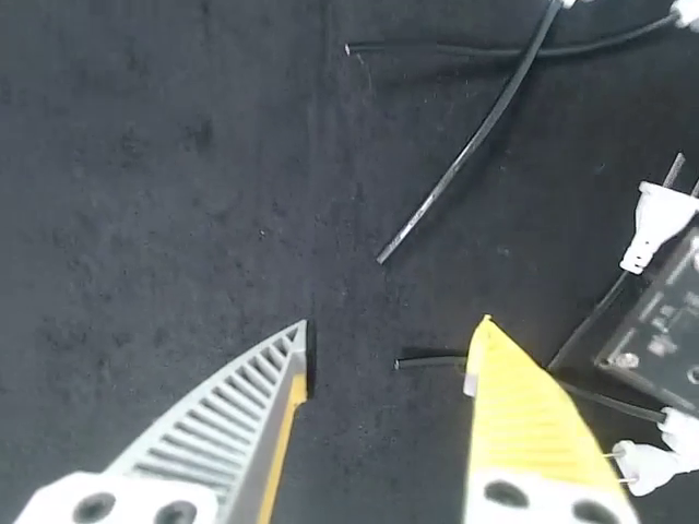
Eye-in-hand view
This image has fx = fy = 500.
**Question:** how far pixel (x=583, y=134) from pixel (x=631, y=392)
Answer in mm. No need to be exact.
**Answer:** 126

**Question:** Has pixel (x=222, y=131) got more than 500 millimetres of space between it and the camera? Answer yes or no.
**Answer:** No

**Question:** Which is the more faraway one, pixel (x=671, y=253) or pixel (x=439, y=485)?
**Answer:** pixel (x=439, y=485)

**Question:** What distance separates pixel (x=631, y=392) from the camera in mm? No need to be exact.
**Answer:** 240

**Question:** How far do you reckon pixel (x=160, y=371) is from pixel (x=222, y=131) in mm? No need to be exact.
**Answer:** 124

**Question:** Pixel (x=439, y=485) is how far from pixel (x=263, y=372) in mm? No need to be exact.
**Answer:** 192

**Question:** Between pixel (x=263, y=372) and pixel (x=583, y=134), which is further from where the shot was taken?
**Answer:** pixel (x=583, y=134)

